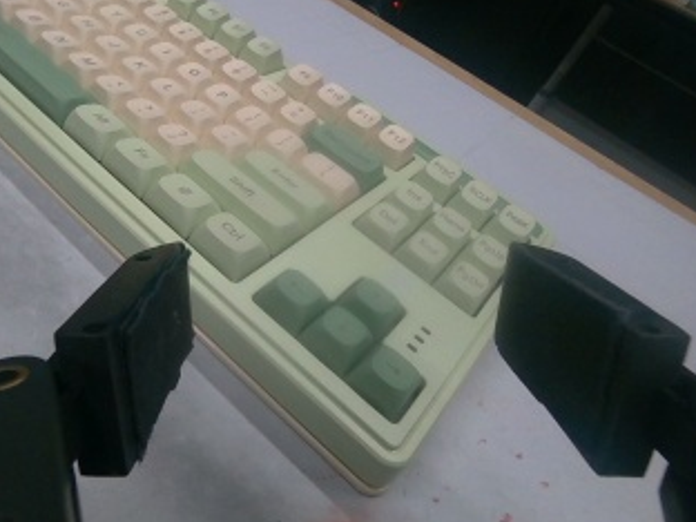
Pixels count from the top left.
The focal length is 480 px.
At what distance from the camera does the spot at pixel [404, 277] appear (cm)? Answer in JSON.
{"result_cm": 17.9}
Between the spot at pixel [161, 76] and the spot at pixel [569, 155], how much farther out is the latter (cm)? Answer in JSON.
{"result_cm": 18.8}
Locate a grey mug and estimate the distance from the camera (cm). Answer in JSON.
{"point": null, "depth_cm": null}
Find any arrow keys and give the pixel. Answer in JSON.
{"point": [342, 329]}
